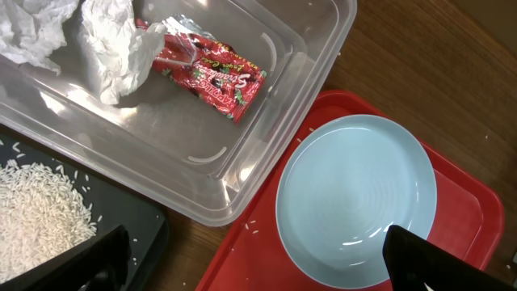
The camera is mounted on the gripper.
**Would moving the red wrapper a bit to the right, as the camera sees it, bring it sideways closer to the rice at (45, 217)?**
No.

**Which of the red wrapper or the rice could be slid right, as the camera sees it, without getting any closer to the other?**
The red wrapper.

